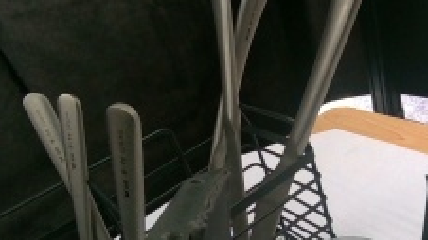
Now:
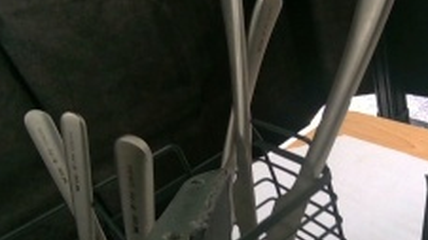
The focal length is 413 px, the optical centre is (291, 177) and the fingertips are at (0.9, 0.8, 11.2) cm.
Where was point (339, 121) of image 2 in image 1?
[320, 99]
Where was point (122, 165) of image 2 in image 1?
[113, 130]
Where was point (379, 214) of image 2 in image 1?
[368, 201]
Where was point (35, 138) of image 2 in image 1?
[33, 120]
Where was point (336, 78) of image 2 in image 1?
[316, 59]
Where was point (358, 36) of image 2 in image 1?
[336, 19]
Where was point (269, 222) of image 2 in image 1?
[255, 196]
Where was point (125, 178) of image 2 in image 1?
[117, 143]
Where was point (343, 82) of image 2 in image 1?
[323, 62]
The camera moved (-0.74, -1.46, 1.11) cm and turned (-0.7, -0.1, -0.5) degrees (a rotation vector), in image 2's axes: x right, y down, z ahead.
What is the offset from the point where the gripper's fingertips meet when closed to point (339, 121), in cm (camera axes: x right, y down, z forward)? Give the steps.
Same point in image 1: (320, 99)
Lens distortion: small
Corrected for the turn = (320, 99) rotated by (0.7, 0.1, 0.5) degrees = (321, 94)
Disparity in y = 94 - 121 = -27 px
Pixels from centre = 94 - 177 = -83 px
Depth = (focal length × move down - pixels from centre × move ahead) / disparity = (413 × (-1.46) - (-83) × 1.11) / (-27) = (-602.98 - (-92.13)) / (-27) = -510.85 / (-27) = 18.9 cm
Right of the camera = (x - centre x) × depth / focal length = (339 - 291) × 18.9 / 413 = 2.2 cm
Down from the camera = (y - centre y) × depth / focal length = (121 - 177) × 18.9 / 413 = -2.6 cm
From the fingertips = (right, down, depth) - fingertips = (2.2, -2.6, 18.9) - (0.9, 0.8, 11.2) = (1.3, -3.4, 7.7) cm
Between the fingers? no
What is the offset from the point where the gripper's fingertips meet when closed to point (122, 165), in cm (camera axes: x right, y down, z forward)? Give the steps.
Same point in image 1: (113, 130)
Lens distortion: small
Corrected for the turn = (113, 130) rotated by (0.7, 0.1, 0.5) degrees = (114, 123)
Disparity in y = 123 - 165 = -42 px
Pixels from centre = 123 - 177 = -54 px
Depth = (focal length × move down - pixels from centre × move ahead) / disparity = (413 × (-1.46) - (-54) × 1.11) / (-42) = (-602.98 - (-59.94)) / (-42) = -543.04 / (-42) = 12.9 cm
Right of the camera = (x - centre x) × depth / focal length = (122 - 291) × 12.9 / 413 = -5.3 cm
Down from the camera = (y - centre y) × depth / focal length = (165 - 177) × 12.9 / 413 = -0.4 cm
From the fingertips = (right, down, depth) - fingertips = (-5.3, -0.4, 12.9) - (0.9, 0.8, 11.2) = (-6.2, -1.2, 1.7) cm
Between the fingers? no
